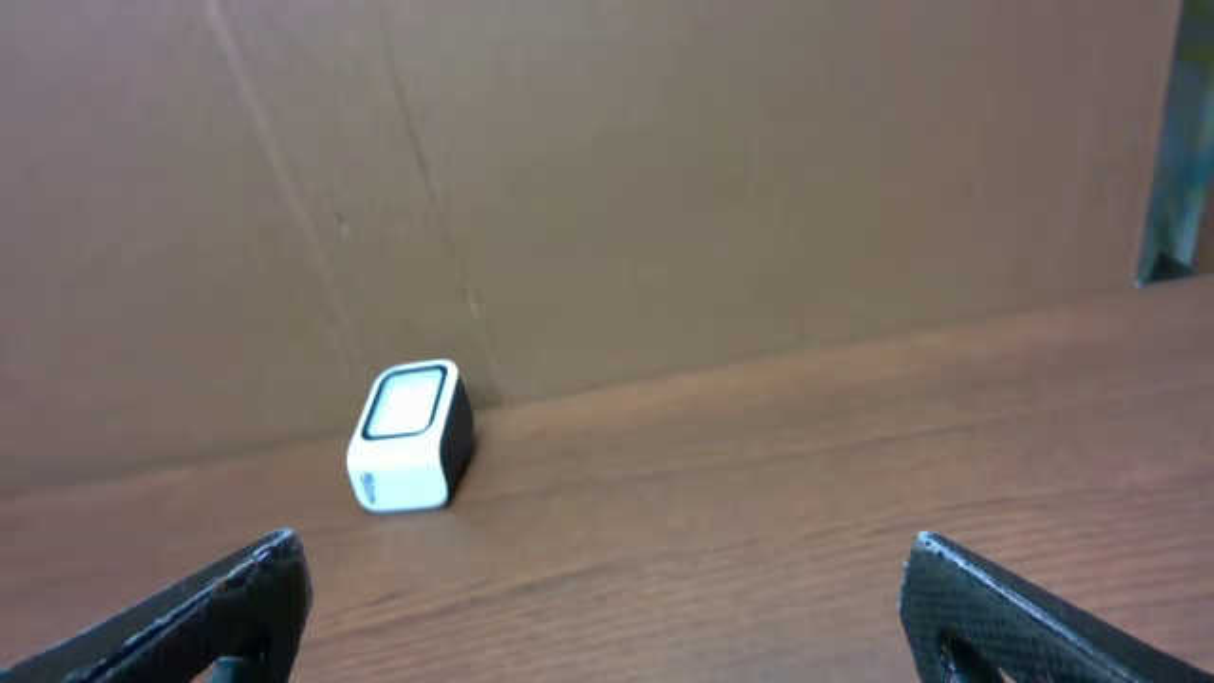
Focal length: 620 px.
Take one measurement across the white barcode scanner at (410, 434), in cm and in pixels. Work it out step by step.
Real span ≈ 13.7 cm
Opposite edges: (410, 365), (410, 509)
Span in pixels = 509 - 365 = 144 px
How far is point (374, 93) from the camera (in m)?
0.56
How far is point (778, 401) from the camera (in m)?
0.57
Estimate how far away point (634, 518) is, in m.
0.47
